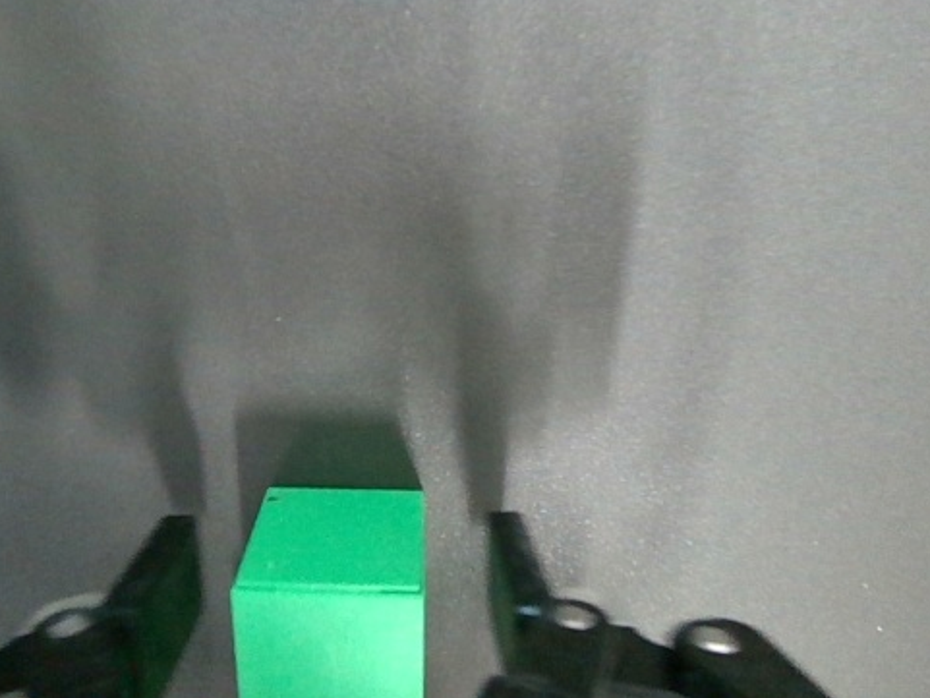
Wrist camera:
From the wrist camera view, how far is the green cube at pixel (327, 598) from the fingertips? 0.035 metres
